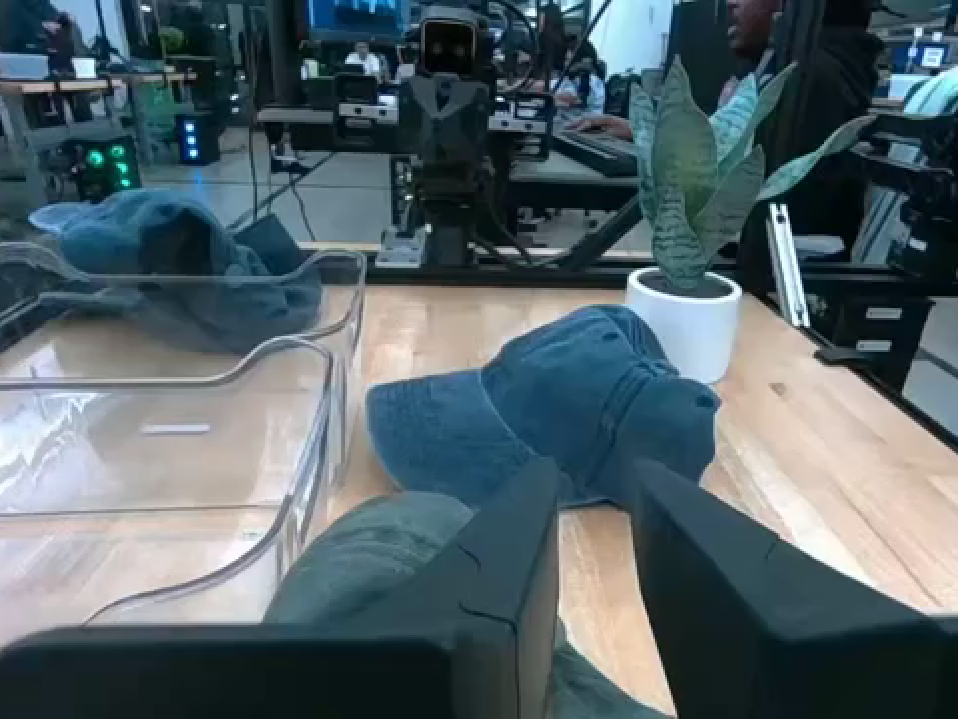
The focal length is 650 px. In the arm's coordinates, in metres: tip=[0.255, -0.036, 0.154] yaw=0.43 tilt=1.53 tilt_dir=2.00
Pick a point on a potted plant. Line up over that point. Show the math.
Potted plant: pixel (691, 222)
Where the gripper would land: below the picture
Gap right in the picture: about 0.119 m
Gap up in the picture: about 0.414 m
Picture right, in the arm's axes = (cos(yaw), sin(yaw)) = (cos(0.43), sin(0.43)) = (0.909, 0.417)
Picture up, in the arm's axes = (-sin(yaw), cos(yaw)) = (-0.417, 0.909)
Move = gap right * picture right + gap up * picture up = 0.119 * (0.909, 0.417) + 0.414 * (-0.417, 0.909) = (-0.064, 0.426) m
New position = tip + move = (0.255, -0.036) + (-0.064, 0.426) = (0.191, 0.390) m
Length of the move = sqrt((-0.064)^2 + 0.426^2) = 0.431 m
Lined up to begin with (within 0.02 m)? 0.431 >= 0.02, so no
